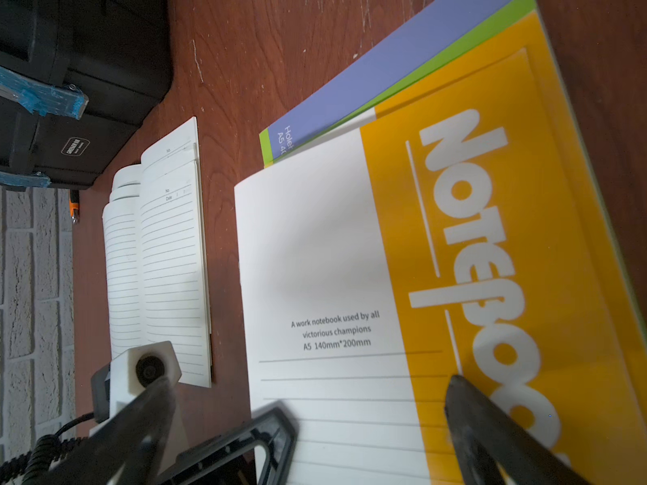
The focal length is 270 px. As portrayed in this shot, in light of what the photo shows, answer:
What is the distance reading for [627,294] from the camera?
89mm

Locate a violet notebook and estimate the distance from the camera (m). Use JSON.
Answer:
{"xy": [378, 79], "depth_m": 0.141}

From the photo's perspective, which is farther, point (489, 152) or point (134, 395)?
point (134, 395)

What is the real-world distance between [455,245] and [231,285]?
0.18m

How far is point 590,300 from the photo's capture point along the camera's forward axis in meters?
0.09

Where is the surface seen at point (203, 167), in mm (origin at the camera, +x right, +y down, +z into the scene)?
(-116, -67, 256)

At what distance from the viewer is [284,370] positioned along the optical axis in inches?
5.95

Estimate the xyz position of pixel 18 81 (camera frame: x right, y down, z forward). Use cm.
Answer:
(-27.6, -13.5, 23.2)

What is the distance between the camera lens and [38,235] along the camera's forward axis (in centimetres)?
62.3

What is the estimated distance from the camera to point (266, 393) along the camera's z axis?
0.15 m

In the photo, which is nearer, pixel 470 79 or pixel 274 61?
pixel 470 79

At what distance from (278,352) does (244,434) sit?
3.9cm

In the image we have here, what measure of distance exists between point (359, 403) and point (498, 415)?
0.07 metres

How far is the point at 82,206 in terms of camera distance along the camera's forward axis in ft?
1.84

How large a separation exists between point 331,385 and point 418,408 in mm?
41

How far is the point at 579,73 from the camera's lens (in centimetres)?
9.9

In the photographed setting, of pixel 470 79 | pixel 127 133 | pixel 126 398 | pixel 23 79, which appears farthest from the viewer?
pixel 127 133

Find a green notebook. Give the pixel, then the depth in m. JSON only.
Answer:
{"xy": [461, 45], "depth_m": 0.117}

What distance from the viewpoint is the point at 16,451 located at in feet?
1.81
